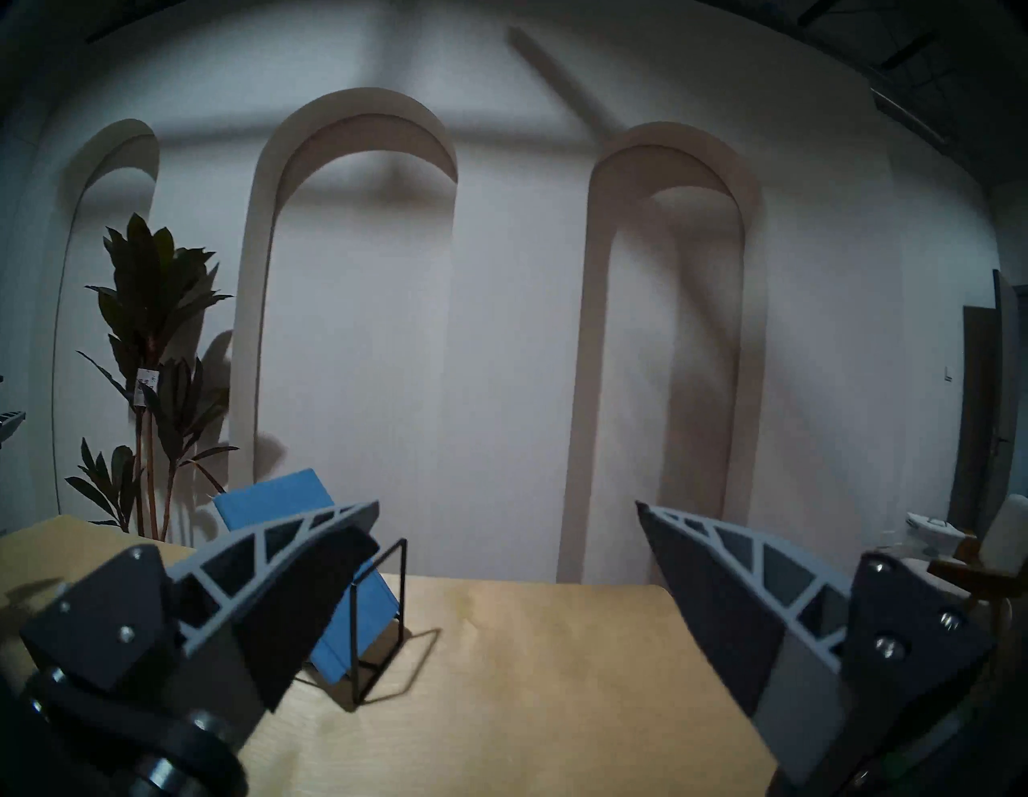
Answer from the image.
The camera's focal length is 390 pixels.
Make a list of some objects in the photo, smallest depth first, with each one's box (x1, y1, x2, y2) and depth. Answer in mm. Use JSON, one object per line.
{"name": "blue book", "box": [214, 469, 398, 684], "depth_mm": 444}
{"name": "green potted plant", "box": [79, 214, 230, 539], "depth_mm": 1094}

